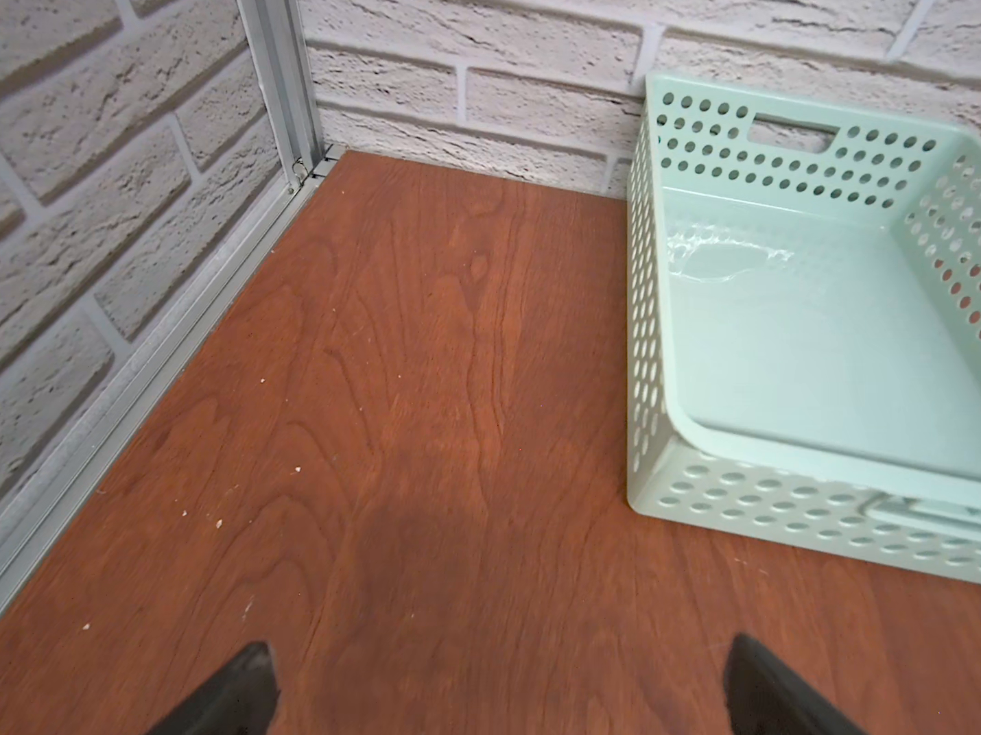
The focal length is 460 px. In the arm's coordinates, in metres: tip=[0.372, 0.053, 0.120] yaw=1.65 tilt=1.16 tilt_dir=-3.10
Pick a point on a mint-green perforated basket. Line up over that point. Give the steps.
Mint-green perforated basket: pixel (855, 531)
Going straight down, the gripper lands at: (483, 717)
Gap right in the picture ≈ 0.163 m
Gap up in the picture ≈ 0.062 m
Picture right, in the arm's axes = (cos(yaw), sin(yaw)) = (cos(1.65), sin(1.65)) = (-0.079, 0.997)
Picture up, in the arm's axes = (-sin(yaw), cos(yaw)) = (-0.997, -0.079)
Move = gap right * picture right + gap up * picture up = 0.163 * (-0.079, 0.997) + 0.062 * (-0.997, -0.079) = (-0.075, 0.158) m
New position = tip + move = (0.372, 0.053) + (-0.075, 0.158) = (0.297, 0.211) m
Length of the move = sqrt((-0.075)^2 + 0.158^2) = 0.175 m
Lined up already (within 0.02 m)? 0.175 >= 0.02, so no
